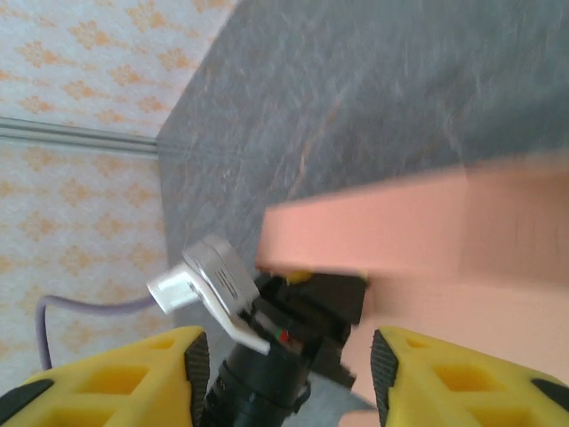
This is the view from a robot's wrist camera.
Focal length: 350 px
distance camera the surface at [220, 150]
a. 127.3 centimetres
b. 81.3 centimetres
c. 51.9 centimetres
c

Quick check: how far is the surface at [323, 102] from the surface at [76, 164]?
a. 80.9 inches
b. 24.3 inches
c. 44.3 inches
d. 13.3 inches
b

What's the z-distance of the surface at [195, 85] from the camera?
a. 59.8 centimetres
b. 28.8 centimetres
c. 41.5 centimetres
a

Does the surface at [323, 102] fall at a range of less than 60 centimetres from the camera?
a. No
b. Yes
b

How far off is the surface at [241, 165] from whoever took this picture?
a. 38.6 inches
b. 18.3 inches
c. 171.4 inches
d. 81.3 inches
b

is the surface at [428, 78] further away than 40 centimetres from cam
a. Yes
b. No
b

